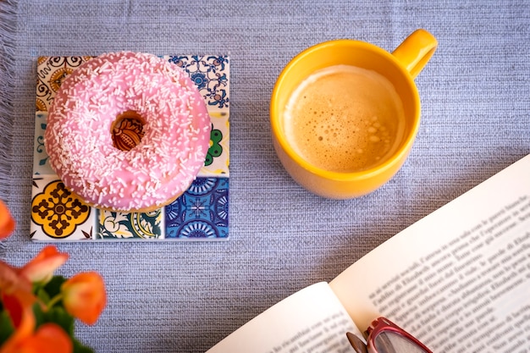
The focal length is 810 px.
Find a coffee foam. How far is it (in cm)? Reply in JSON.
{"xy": [345, 118], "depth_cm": 46.7}
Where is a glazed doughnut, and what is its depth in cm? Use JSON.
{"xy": [107, 109], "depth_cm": 45.6}
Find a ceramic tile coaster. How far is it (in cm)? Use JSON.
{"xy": [137, 226], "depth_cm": 47.5}
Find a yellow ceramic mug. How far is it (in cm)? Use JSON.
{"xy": [361, 58], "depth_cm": 45.8}
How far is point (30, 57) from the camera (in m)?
0.50
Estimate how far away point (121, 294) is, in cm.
47.7
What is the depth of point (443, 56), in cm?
50.2
